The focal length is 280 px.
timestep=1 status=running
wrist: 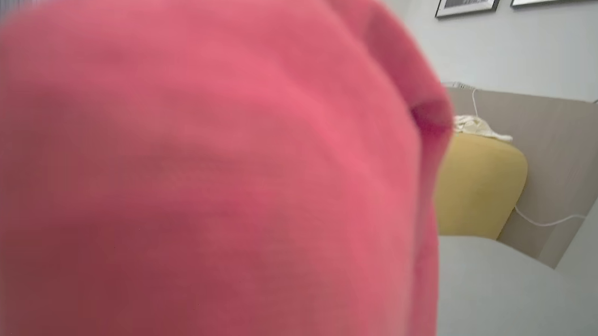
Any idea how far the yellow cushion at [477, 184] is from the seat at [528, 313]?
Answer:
Around 59.0 cm
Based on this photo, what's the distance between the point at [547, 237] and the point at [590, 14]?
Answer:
Around 105.7 cm
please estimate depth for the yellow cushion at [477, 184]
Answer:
Around 101.9 cm
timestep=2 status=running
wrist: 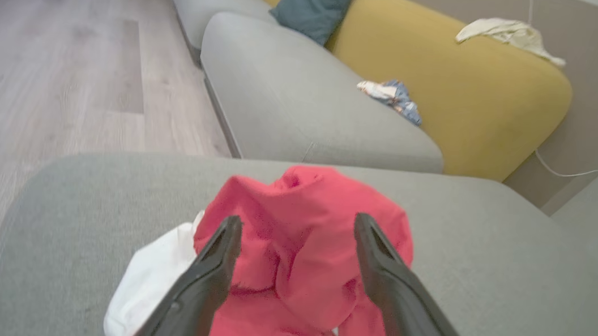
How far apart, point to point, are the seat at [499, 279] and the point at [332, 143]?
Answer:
Around 38.9 cm
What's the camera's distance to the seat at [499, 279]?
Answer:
Around 40.7 cm
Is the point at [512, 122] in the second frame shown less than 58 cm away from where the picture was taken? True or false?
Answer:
False
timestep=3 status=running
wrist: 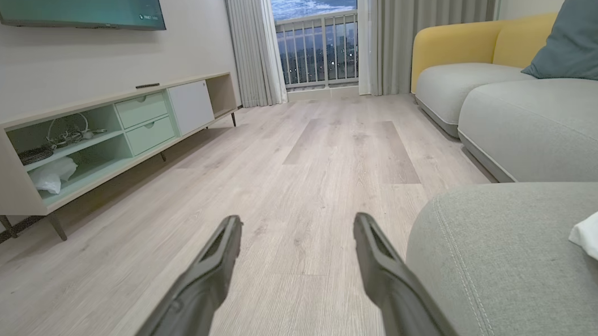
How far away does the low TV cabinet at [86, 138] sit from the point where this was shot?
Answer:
Around 129.7 cm
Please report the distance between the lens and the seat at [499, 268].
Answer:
Around 29.3 cm
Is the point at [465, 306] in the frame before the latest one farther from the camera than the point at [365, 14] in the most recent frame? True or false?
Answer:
False
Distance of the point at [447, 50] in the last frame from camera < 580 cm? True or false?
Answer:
True
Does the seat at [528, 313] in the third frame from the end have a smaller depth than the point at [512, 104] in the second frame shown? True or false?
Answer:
True
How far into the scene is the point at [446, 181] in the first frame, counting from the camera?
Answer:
Around 108.1 cm
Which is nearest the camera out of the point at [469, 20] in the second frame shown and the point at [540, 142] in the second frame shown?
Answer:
The point at [540, 142] in the second frame shown
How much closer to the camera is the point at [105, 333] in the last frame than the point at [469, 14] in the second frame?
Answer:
45.6 cm
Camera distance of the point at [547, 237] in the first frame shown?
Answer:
Around 99.1 cm
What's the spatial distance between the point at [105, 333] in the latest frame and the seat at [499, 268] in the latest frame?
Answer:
Around 87.6 cm
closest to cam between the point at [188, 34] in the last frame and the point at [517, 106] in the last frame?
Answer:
The point at [517, 106] in the last frame
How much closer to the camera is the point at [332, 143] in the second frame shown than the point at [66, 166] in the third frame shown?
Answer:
57.6 cm
